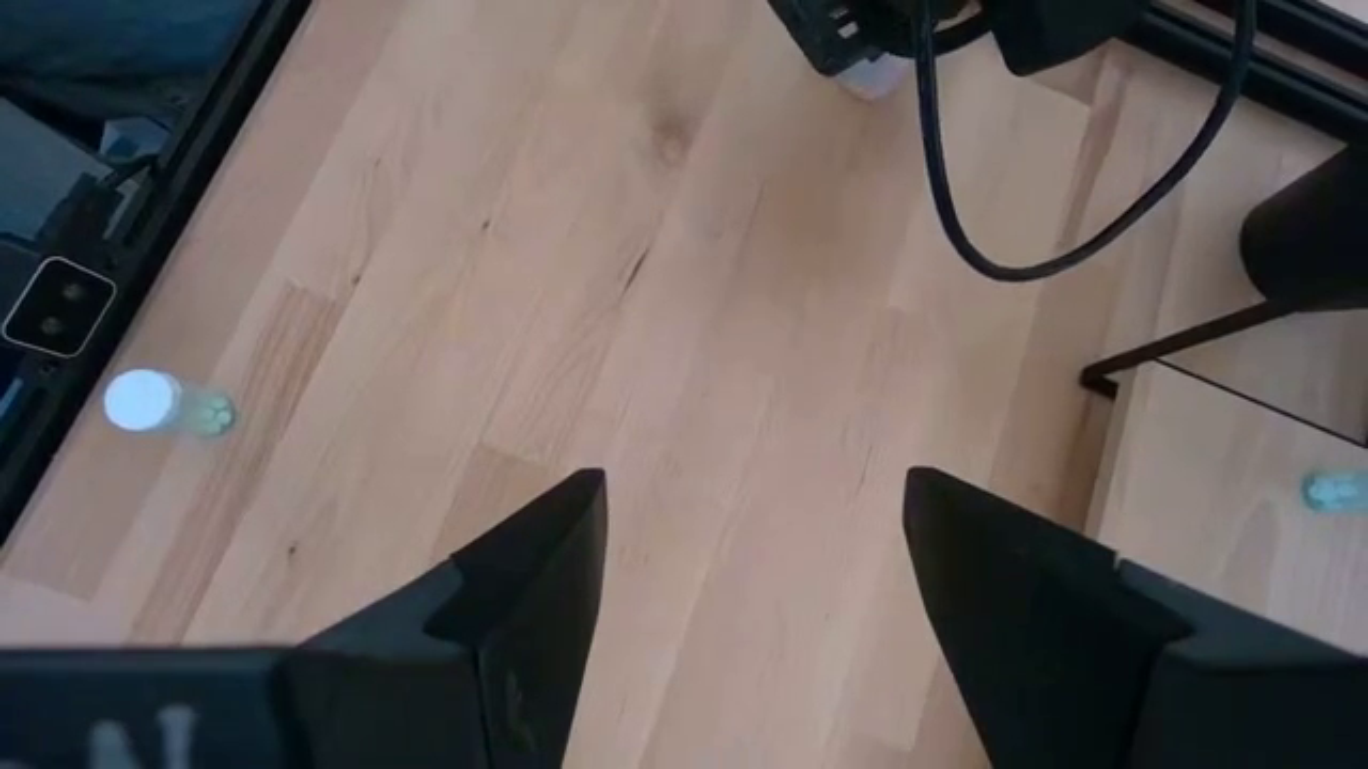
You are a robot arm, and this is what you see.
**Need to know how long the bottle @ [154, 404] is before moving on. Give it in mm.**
60 millimetres

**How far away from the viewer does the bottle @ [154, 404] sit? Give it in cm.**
30.0 centimetres

